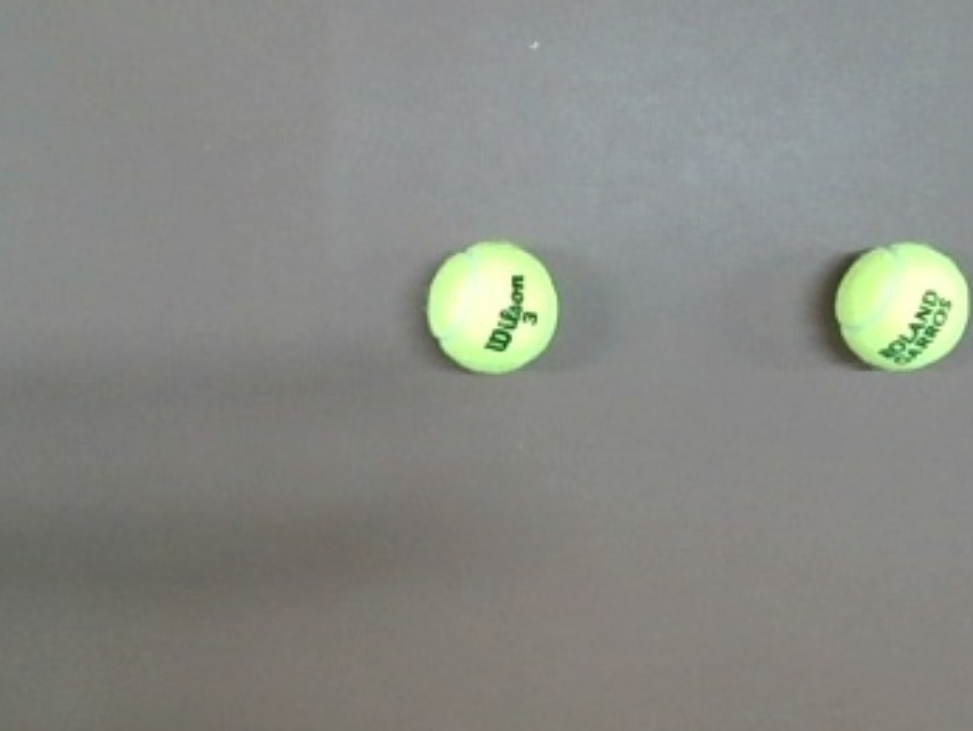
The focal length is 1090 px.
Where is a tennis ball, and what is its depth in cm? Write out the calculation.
Location: (493, 299)
Endpoints: (428, 307), (558, 307)
Span in the image = 558 - 428 = 130 px
Actual span ~ 6.5 cm
Distance from the camera = focal length * actual span / span in the image = 1090 * 6.5 / 130 = 54.5 cm
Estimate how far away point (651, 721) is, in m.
0.647
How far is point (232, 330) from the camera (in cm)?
59.8
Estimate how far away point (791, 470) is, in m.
0.627
